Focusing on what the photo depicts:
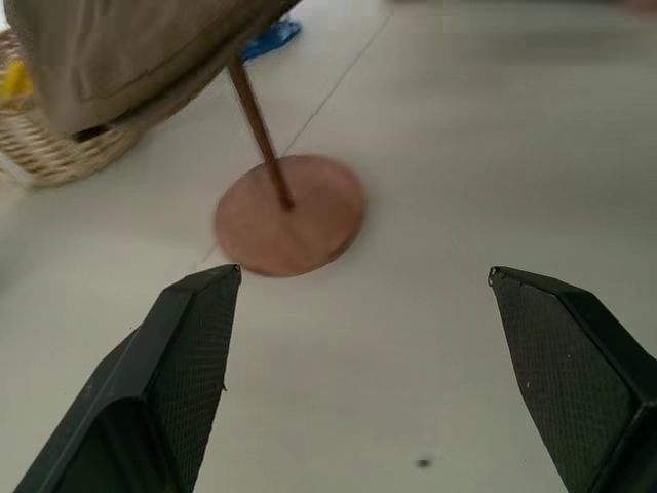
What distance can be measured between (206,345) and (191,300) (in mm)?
11

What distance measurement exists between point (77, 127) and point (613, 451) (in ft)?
0.65

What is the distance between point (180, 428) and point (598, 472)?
0.07 m

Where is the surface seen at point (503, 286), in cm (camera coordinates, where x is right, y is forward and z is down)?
(4.3, 9.9, 0.9)

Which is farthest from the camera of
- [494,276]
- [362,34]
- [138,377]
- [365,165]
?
[362,34]

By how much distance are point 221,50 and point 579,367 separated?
0.15m

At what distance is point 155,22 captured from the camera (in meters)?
0.14

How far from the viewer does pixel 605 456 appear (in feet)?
0.21

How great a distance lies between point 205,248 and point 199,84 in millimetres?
215

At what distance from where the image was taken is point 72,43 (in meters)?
0.15

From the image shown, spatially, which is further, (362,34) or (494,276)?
(362,34)

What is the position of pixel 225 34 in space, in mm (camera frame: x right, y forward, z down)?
(-38, 146, -78)

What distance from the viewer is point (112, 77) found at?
15.0cm

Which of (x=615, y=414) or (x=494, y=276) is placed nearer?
(x=615, y=414)

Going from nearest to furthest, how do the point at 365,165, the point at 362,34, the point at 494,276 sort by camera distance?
the point at 494,276 → the point at 365,165 → the point at 362,34

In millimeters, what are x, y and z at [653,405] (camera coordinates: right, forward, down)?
(45, 56, 22)

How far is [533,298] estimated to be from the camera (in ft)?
0.27

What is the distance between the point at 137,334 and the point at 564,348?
75mm

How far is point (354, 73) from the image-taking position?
482mm

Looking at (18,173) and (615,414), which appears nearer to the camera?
(615,414)

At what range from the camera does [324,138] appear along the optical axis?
16.22 inches

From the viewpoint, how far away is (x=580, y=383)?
6.8 cm

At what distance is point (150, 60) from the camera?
146mm
